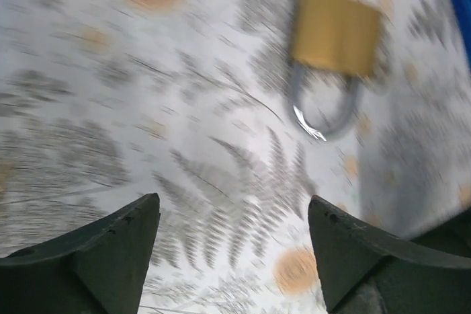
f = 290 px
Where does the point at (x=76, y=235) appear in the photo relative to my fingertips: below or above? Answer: below
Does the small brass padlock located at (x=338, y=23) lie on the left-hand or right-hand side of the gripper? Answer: right
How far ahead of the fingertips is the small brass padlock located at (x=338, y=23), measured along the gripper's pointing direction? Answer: 12.3 centimetres
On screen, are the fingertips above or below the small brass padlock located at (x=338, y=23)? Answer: below
